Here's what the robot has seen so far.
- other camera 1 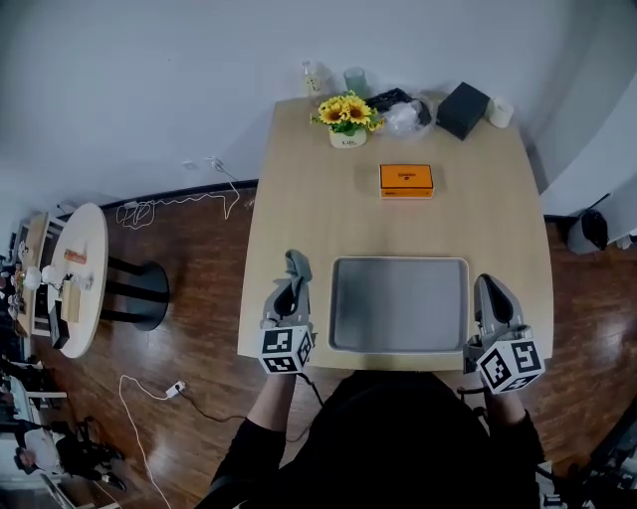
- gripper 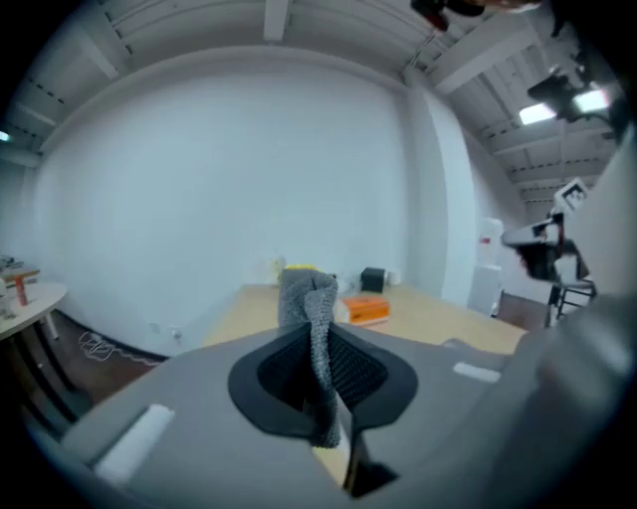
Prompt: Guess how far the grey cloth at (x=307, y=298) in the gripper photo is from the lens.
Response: roughly 123 mm

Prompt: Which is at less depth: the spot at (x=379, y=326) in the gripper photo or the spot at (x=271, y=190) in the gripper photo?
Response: the spot at (x=379, y=326) in the gripper photo

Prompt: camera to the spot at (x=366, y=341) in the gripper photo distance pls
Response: roughly 72 mm

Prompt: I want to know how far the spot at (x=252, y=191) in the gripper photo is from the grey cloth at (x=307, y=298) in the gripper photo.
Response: roughly 868 mm

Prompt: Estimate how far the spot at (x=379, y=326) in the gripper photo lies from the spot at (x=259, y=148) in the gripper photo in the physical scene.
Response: roughly 1099 mm

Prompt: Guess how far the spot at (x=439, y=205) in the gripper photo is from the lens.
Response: roughly 958 mm

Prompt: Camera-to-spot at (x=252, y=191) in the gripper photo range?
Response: roughly 798 mm

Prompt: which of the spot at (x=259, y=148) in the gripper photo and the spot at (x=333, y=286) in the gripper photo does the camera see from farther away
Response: the spot at (x=259, y=148) in the gripper photo

